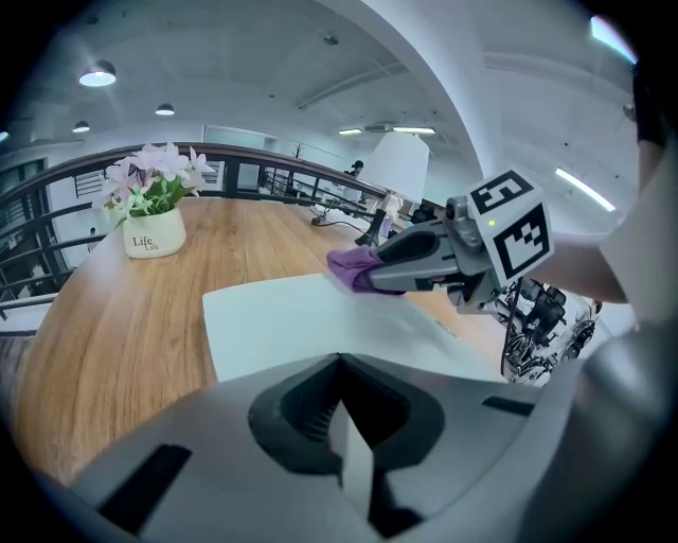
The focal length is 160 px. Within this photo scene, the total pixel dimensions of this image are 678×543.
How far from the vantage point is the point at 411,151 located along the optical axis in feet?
1.180

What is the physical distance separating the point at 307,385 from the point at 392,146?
1.738 feet

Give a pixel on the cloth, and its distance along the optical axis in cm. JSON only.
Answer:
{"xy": [346, 266], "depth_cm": 19.6}

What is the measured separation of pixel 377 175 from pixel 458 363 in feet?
1.478

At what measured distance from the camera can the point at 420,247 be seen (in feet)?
0.638

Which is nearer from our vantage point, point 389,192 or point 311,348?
point 311,348

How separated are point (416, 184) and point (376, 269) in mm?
382

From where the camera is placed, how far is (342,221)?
2.423ft

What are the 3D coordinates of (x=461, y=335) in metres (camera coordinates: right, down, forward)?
(0.270, 0.137, 0.287)

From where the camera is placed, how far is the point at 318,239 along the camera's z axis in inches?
19.09

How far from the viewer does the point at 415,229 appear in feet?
0.635

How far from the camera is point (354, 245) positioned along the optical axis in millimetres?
533

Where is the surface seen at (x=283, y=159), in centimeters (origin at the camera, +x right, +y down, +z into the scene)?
(-29.6, -61.4, 73.3)

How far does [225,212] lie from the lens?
460 mm

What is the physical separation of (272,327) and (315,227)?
0.497 m

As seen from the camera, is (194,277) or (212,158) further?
(212,158)

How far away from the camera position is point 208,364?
12.3 cm

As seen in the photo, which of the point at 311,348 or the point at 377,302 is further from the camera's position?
the point at 377,302

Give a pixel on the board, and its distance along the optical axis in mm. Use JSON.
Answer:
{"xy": [280, 319], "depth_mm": 134}
